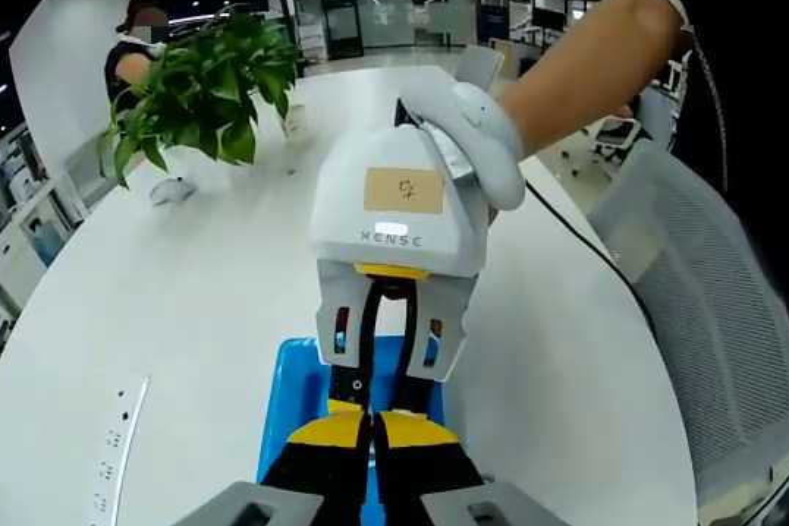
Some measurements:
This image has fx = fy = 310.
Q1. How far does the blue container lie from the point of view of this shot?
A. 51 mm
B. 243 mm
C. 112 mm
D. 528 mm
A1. B. 243 mm

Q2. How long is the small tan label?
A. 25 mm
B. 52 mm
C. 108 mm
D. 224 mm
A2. A. 25 mm

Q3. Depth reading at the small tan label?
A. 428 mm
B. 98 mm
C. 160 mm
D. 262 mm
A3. B. 98 mm

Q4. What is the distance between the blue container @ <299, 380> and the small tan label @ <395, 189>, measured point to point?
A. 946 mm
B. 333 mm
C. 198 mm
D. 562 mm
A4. C. 198 mm

